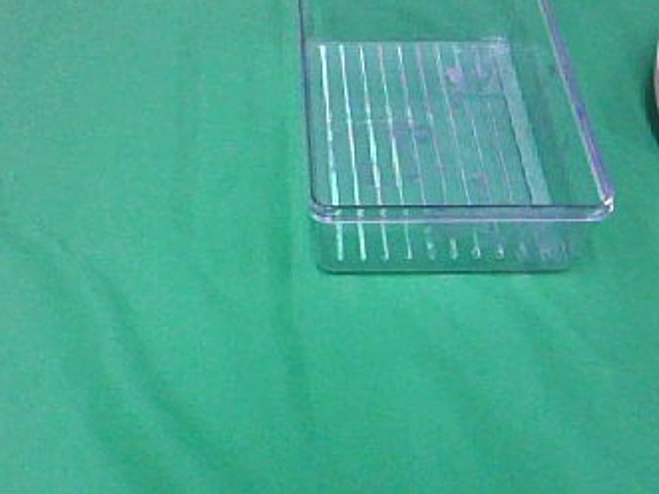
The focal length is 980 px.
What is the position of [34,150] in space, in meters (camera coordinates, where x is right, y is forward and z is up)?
(-0.151, 0.499, 0.049)

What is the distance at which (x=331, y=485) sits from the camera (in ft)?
1.273

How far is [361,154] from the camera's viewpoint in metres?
0.511

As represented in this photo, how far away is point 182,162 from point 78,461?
17.3 centimetres

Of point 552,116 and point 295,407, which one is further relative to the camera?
point 552,116

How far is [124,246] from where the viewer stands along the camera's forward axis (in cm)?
46.1

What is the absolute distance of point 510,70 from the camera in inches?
22.14

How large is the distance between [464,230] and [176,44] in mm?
213

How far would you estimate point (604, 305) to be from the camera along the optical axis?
458mm

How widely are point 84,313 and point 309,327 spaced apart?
101 mm

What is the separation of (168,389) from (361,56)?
0.243 m

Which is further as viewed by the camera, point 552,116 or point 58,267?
point 552,116

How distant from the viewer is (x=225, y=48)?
561 millimetres

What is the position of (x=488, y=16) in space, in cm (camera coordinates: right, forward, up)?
(9.2, 58.1, 13.3)

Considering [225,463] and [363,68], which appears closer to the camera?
[225,463]

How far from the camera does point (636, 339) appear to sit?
446mm

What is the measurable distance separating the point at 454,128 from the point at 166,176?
15.6 cm

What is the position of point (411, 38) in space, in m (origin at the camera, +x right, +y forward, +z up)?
(0.047, 0.577, 0.121)

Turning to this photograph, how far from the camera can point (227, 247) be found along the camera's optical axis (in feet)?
1.524

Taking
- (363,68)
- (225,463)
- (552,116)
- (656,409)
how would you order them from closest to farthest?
(225,463) → (656,409) → (552,116) → (363,68)

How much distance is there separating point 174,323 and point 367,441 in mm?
101

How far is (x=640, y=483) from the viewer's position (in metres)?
0.399

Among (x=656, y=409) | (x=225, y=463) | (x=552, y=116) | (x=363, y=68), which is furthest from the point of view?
(x=363, y=68)
